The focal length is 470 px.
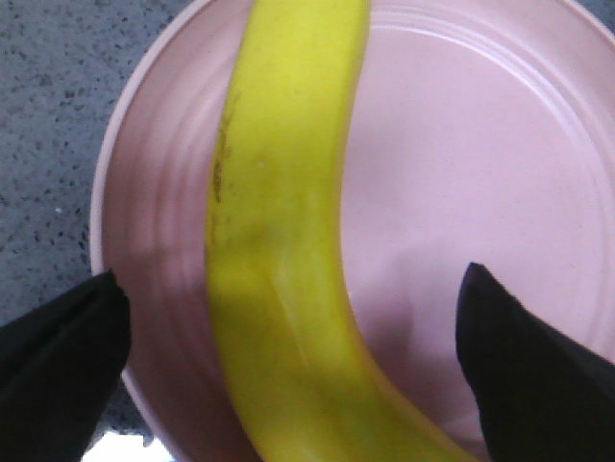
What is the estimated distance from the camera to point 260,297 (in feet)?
0.39

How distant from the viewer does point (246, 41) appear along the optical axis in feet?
0.46

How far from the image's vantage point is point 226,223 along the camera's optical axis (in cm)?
12.3

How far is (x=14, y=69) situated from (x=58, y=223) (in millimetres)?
58

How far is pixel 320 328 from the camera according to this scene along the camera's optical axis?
118 mm

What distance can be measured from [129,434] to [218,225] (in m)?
0.08

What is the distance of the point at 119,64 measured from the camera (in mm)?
172

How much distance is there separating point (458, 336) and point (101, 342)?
74 millimetres

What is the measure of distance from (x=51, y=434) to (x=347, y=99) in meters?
0.11

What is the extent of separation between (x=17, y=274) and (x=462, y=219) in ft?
0.50

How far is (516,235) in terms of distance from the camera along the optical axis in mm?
172

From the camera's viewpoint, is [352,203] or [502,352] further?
[352,203]

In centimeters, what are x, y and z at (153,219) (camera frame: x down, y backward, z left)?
(0.3, -14.7, 4.8)

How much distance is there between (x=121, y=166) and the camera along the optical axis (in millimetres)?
138

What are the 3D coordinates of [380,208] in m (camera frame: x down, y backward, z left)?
(0.000, -0.169, -0.026)

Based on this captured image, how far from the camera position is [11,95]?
6.48 inches

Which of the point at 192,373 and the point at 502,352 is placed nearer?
the point at 502,352

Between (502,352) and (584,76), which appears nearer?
(502,352)

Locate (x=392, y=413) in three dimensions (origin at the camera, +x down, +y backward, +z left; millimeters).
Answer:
(51, -120, -21)

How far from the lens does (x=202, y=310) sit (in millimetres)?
150

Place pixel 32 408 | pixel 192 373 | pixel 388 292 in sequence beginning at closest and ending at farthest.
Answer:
pixel 32 408
pixel 192 373
pixel 388 292

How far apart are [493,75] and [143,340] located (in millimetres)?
151

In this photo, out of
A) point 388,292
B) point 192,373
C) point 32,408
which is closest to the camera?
point 32,408
